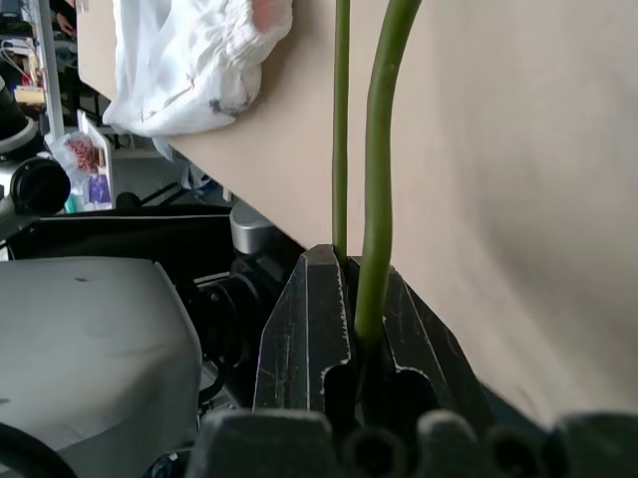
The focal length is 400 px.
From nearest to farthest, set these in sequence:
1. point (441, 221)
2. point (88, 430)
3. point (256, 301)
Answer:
point (441, 221)
point (88, 430)
point (256, 301)

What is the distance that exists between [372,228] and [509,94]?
7.6 centimetres

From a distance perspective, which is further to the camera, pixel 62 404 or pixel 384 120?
pixel 62 404

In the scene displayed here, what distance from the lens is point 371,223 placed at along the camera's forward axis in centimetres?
6.1

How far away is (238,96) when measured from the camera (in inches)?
7.75

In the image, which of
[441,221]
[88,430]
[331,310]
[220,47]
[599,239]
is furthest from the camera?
[88,430]

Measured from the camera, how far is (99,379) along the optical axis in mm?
255

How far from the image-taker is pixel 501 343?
0.406ft

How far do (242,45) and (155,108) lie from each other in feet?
0.52

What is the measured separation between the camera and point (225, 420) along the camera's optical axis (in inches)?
1.98

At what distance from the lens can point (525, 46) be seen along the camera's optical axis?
0.340 ft

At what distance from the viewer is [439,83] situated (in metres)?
0.13

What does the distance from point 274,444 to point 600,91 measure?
104mm

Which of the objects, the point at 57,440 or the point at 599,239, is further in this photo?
the point at 57,440

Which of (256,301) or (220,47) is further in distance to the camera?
(256,301)

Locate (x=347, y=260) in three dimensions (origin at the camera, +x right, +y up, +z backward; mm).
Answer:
(7, -5, -89)

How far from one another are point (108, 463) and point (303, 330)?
0.883 feet

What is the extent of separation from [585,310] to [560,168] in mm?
38

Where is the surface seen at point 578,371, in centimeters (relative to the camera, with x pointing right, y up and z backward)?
(7.2, -3.7, -10.7)

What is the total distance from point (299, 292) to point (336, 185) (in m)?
0.04

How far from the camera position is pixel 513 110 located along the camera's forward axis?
0.357 ft

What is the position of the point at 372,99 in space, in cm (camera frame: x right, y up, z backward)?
(0.9, 2.1, -6.1)

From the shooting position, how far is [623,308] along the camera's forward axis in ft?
0.32
